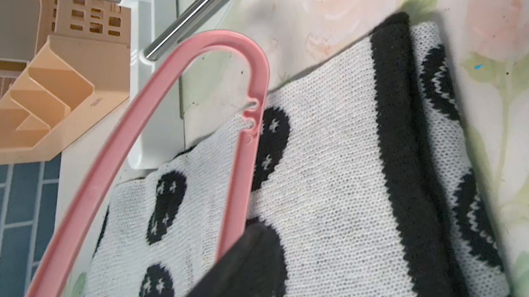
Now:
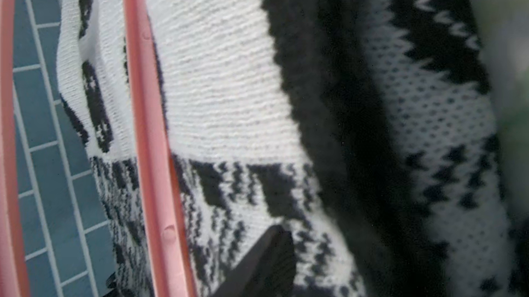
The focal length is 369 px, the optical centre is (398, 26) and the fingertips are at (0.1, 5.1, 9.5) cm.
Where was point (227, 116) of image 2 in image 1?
[356, 296]
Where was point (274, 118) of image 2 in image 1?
[398, 292]
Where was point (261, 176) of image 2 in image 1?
out of view
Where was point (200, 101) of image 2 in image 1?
[331, 288]
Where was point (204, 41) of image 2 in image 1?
[344, 247]
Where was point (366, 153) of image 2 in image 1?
out of view
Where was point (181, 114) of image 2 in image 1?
out of view
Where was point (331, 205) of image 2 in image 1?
out of view
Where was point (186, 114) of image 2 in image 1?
out of view
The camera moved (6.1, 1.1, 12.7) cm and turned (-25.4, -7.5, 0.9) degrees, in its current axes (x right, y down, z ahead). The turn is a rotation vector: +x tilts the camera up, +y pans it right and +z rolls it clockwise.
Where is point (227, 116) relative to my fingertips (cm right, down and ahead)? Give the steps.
Match in image 1: (356, 296)
Lens distortion: small
Corrected for the turn = (356, 296) rotated by (25.4, 7.5, -0.9) degrees = (411, 96)
Parallax in x = 411 - 227 = 184 px
Pixels from centre = 411 - 398 = 13 px
Depth = (focal length × move right - pixels from centre × move ahead) / parallax = (369 × 6.1 - 13 × 12.7) / 184 = (2250.9 - 165.1) / 184 = 2085.8 / 184 = 11.3 cm
Right of the camera ≈ -5.3 cm
Down from the camera ≈ 2.6 cm
From the fingertips = (right, down, depth) - fingertips = (-5.3, 2.6, 11.3) - (0.1, 5.1, 9.5) = (-5.4, -2.5, 1.8) cm
Between the fingers? no
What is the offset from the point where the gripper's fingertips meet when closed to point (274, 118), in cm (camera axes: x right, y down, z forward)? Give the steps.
Match in image 1: (398, 292)
Lens distortion: small
Corrected for the turn = (398, 292) rotated by (25.4, 7.5, -0.9) degrees = (445, 94)
Parallax in x = 445 - 274 = 171 px
Pixels from centre = 445 - 398 = 47 px
Depth = (focal length × move right - pixels from centre × move ahead) / parallax = (369 × 6.1 - 47 × 12.7) / 171 = (2250.9 - 596.9) / 171 = 1654 / 171 = 9.7 cm
Right of the camera ≈ -3.3 cm
Down from the camera ≈ 2.2 cm
From the fingertips = (right, down, depth) - fingertips = (-3.3, 2.2, 9.7) - (0.1, 5.1, 9.5) = (-3.4, -2.9, 0.2) cm
Between the fingers? no
